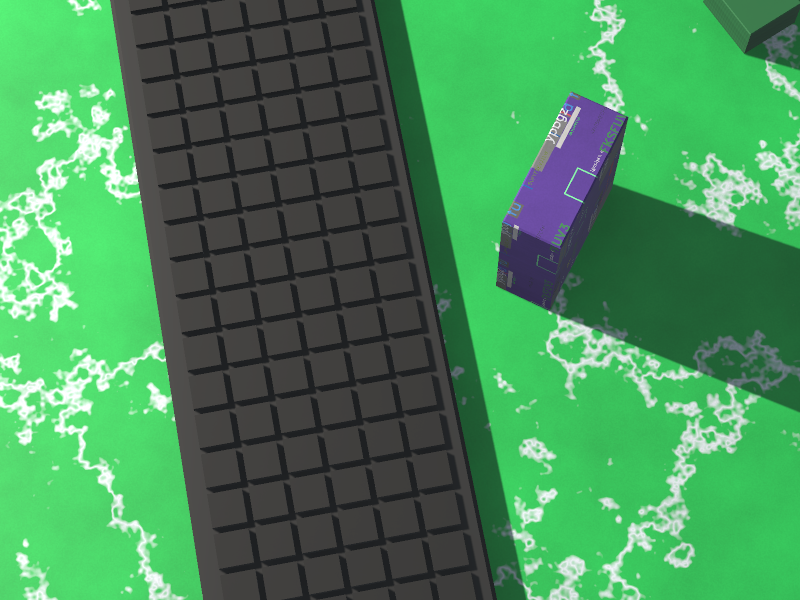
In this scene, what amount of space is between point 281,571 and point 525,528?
11.5 centimetres

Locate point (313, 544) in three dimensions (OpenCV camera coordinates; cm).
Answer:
(-3.9, 11.0, 88.5)

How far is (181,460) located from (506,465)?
0.15m

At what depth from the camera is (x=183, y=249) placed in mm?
932

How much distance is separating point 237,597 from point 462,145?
25.0cm

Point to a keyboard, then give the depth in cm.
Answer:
[297,305], 92.6 cm

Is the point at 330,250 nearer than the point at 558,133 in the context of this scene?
No

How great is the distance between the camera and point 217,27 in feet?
3.18

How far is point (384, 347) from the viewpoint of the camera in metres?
0.92

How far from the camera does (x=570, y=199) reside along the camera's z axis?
864 millimetres

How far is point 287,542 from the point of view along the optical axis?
0.89 metres

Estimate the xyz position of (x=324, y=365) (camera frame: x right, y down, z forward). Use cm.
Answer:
(-3.5, 3.1, 91.3)

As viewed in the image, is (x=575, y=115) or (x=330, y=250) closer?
(x=575, y=115)

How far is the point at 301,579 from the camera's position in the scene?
883 mm

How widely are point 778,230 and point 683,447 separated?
120 millimetres

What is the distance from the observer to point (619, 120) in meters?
0.88

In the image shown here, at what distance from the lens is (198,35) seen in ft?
3.19
